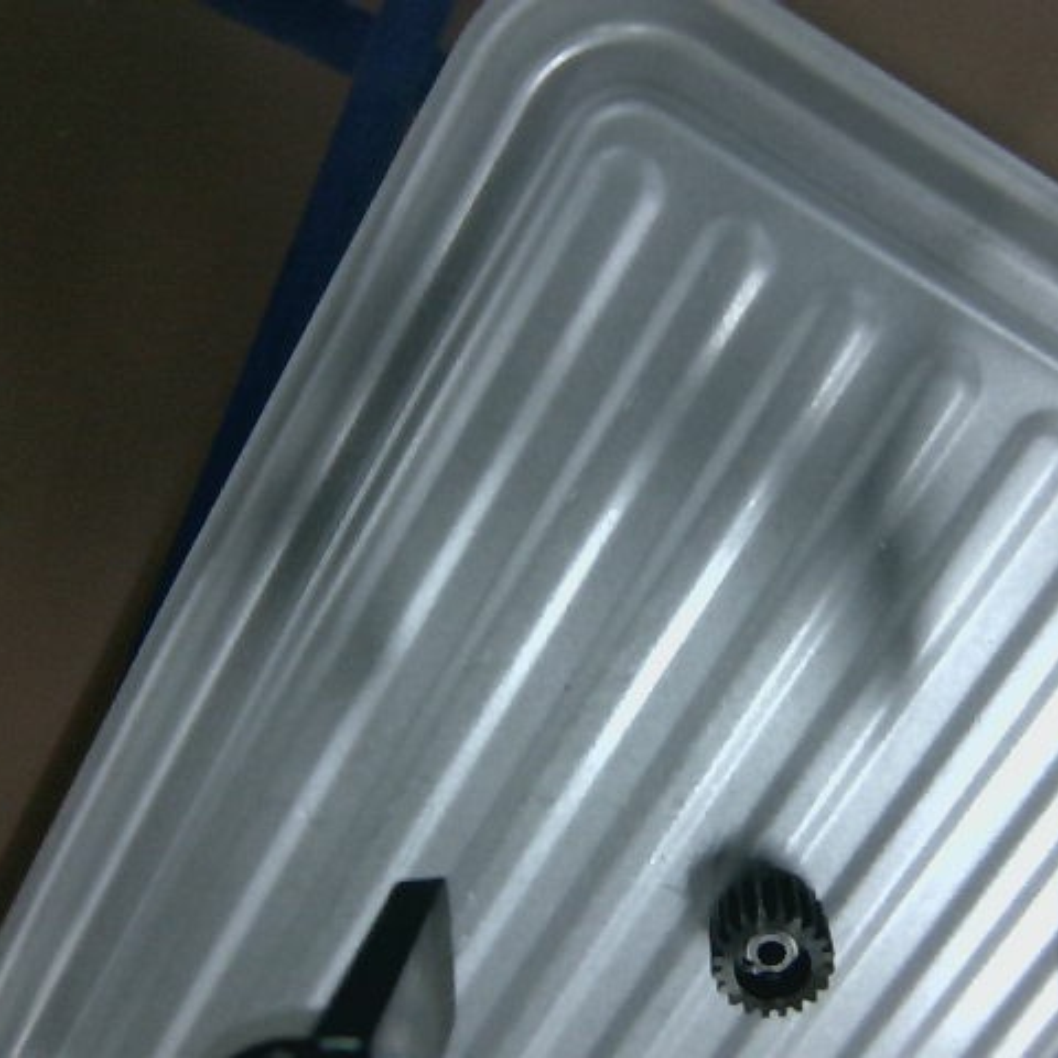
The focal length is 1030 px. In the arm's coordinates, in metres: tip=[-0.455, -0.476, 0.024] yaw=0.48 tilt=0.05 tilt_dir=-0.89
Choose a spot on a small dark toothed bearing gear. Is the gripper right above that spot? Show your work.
Small dark toothed bearing gear: pixel (770, 937)
Going straight down, the gripper lands at: (738, 822)
Gap right in the picture ≈ 0.006 m
Gap up in the picture ≈ -0.018 m
Picture right, in the arm's axes = (cos(yaw), sin(yaw)) = (cos(0.48), sin(0.48)) = (0.887, 0.462)
Picture up, in the arm's axes = (-sin(yaw), cos(yaw)) = (-0.462, 0.887)
Move = gap right × picture right + gap up × picture up = 0.006 × (0.887, 0.462) + (-0.018) × (-0.462, 0.887) = (0.014, -0.013) m
New position = tip + move = (-0.455, -0.476) + (0.014, -0.013) = (-0.441, -0.489) m
Distance to move = √(0.014² + (-0.013)²) = 0.019 m
Lined up (within 0.02 m)? 0.019 < 0.02, so yes
